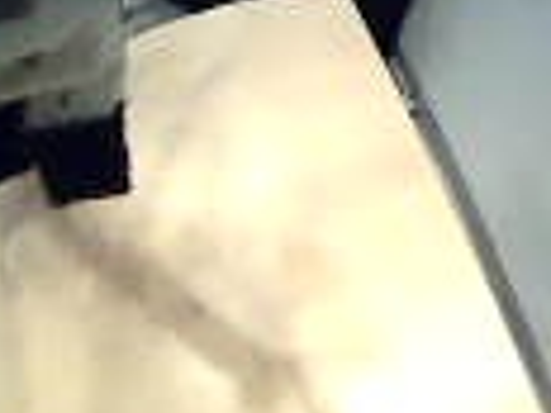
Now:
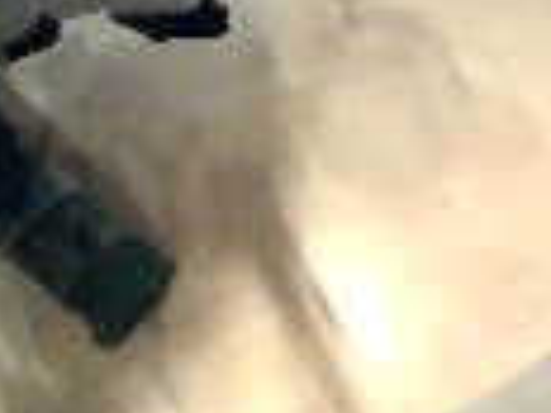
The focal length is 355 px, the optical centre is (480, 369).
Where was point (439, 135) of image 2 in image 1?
out of view
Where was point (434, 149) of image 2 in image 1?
out of view
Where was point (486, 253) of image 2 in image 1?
out of view
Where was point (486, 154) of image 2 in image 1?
out of view
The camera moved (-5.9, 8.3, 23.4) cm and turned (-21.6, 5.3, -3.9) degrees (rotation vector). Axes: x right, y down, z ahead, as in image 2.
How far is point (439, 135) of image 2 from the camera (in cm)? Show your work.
Match in image 1: out of view, so can't triangulate
Depth ≈ 11.0 cm
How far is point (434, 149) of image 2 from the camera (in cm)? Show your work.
Match in image 1: out of view, so can't triangulate
Depth ≈ 11.1 cm
